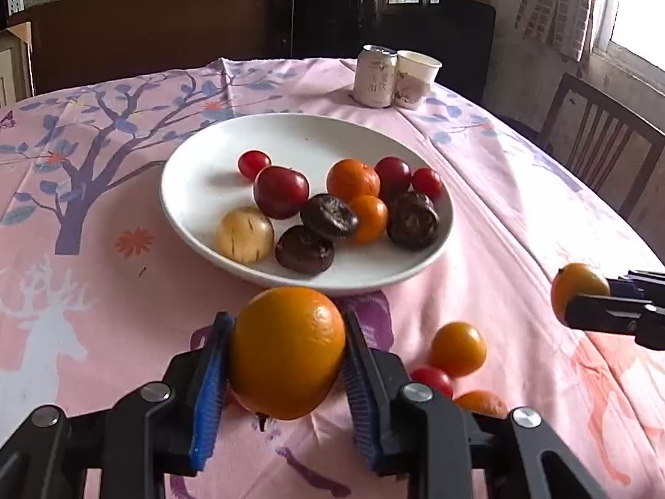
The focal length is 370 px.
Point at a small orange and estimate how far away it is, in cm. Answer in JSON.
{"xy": [351, 179], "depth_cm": 29.9}
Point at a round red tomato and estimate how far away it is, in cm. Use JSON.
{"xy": [442, 377], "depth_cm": 19.0}
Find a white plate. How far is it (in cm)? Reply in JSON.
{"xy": [201, 185], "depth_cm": 32.7}
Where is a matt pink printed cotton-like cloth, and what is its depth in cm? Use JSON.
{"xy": [41, 280], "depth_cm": 24.2}
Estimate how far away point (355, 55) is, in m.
1.183
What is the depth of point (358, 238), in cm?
28.5
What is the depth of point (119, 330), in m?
0.223
